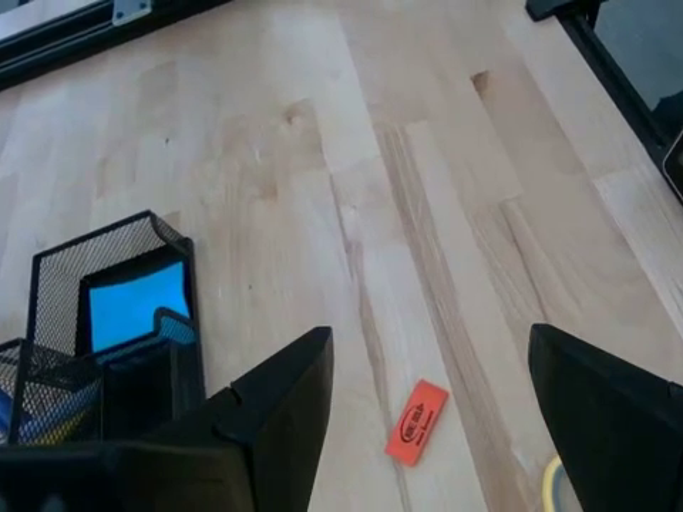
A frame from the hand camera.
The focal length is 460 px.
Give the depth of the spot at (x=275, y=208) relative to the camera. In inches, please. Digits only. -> 15.6
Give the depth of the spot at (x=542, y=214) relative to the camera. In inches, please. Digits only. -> 12.5
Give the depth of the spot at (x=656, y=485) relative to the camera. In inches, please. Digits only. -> 2.3
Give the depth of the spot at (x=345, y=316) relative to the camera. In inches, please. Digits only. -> 13.0
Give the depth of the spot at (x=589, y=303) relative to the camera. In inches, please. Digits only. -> 11.0
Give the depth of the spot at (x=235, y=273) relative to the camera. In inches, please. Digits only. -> 14.8
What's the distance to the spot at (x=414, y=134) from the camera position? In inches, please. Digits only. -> 15.1
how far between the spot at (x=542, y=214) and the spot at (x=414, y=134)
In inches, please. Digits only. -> 5.0
